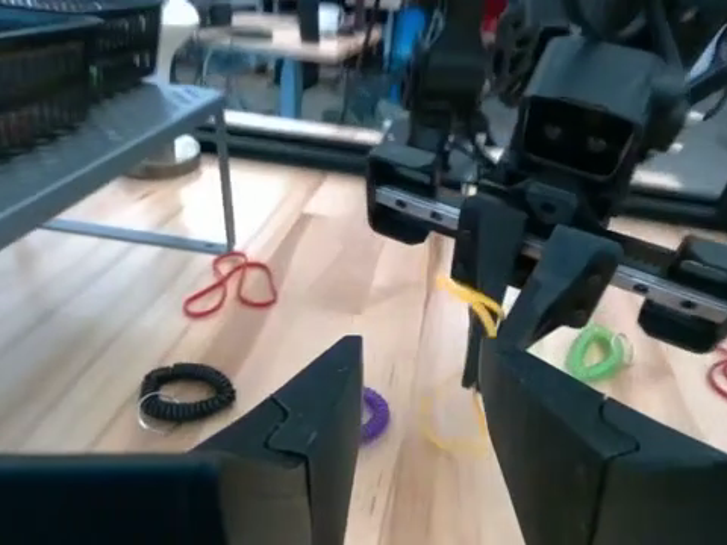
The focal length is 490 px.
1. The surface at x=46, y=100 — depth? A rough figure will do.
10 in
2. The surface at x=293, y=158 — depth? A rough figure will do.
24 in
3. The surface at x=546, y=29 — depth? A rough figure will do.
11 in
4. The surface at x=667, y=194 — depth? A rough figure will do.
23 in
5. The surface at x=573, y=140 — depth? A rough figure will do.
8 in
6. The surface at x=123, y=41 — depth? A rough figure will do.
12 in
